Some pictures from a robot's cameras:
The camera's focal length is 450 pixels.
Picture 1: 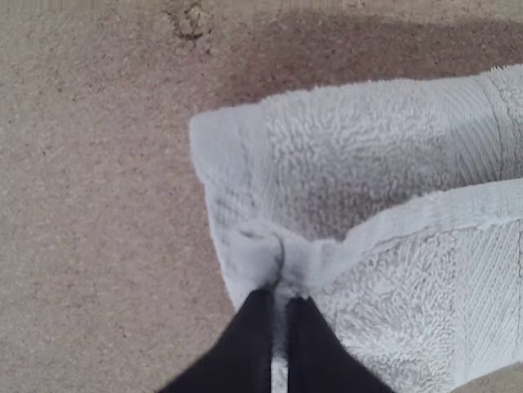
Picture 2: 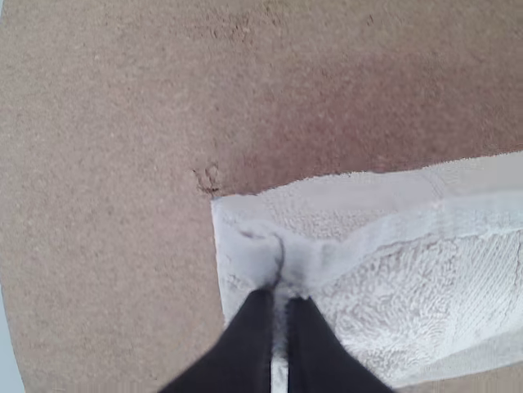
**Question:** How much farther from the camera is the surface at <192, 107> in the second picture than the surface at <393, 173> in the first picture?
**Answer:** 5.7 centimeters

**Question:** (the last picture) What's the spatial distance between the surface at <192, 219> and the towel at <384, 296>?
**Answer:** 9.5 centimeters

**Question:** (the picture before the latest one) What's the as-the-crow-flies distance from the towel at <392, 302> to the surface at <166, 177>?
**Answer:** 7.9 centimeters

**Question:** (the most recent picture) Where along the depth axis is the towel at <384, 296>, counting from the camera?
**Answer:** 13.3 centimeters

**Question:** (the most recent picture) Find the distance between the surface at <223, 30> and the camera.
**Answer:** 18.4 centimeters

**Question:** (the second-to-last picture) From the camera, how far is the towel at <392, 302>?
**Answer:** 13.2 centimeters

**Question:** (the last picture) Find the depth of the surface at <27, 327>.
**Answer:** 19.4 centimeters

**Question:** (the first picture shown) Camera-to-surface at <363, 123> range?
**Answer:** 12.6 centimeters

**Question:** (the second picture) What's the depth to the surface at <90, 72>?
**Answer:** 18.2 centimeters

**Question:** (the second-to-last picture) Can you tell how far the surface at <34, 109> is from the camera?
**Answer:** 13.0 centimeters

